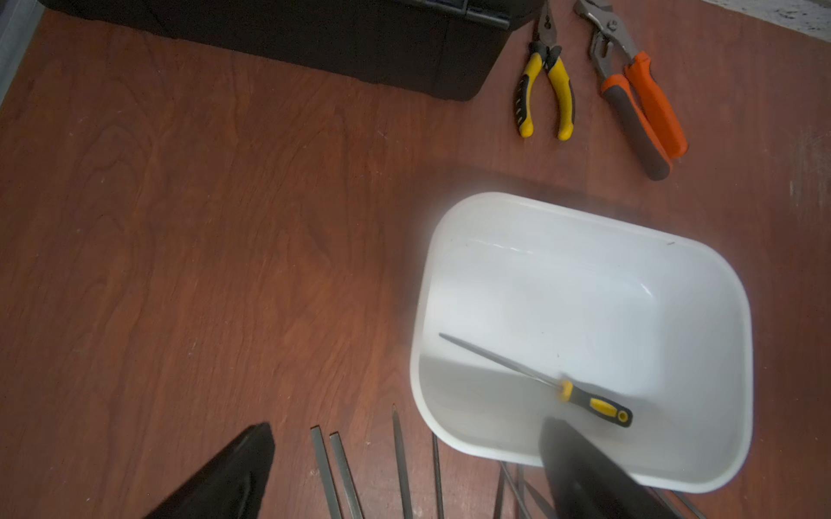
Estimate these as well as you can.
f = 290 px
1. how much do i slide the jaws over and up or down so they're lined up on the black toolbox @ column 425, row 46
[millimetres]
right 13; up 129
2. what's the forward distance to the black toolbox from the fingertips along the gripper's axis
[millimetres] Leave out the unit.
209
